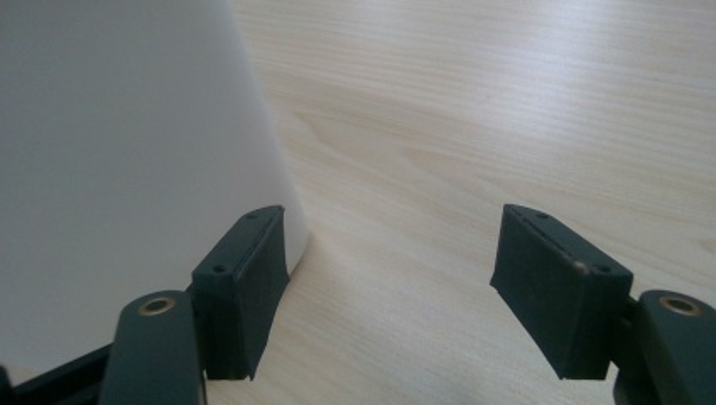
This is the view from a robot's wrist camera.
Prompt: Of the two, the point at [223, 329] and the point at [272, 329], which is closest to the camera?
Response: point at [223, 329]

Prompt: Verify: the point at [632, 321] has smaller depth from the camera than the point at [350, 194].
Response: Yep.

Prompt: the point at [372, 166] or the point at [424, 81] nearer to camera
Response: point at [372, 166]

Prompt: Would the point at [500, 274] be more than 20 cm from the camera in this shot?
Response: Nope.

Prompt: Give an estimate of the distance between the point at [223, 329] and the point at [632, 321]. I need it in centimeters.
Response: 8

